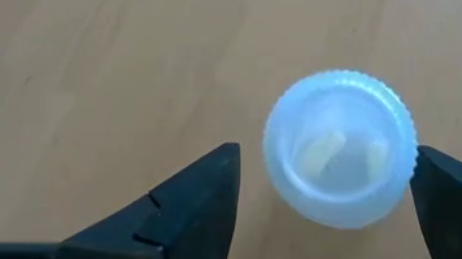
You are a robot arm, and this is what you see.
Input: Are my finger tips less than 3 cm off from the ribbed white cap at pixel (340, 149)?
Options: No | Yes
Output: Yes
